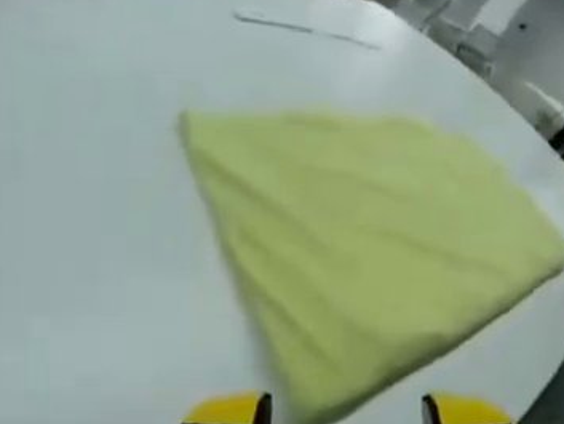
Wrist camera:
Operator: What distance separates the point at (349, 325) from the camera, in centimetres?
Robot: Its depth is about 15.4 cm.
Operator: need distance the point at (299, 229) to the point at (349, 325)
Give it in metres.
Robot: They're about 0.063 m apart.
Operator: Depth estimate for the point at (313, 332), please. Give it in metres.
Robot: Close to 0.148 m.
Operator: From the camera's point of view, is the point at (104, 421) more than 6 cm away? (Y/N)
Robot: Y
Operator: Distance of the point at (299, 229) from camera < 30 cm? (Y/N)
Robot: Y
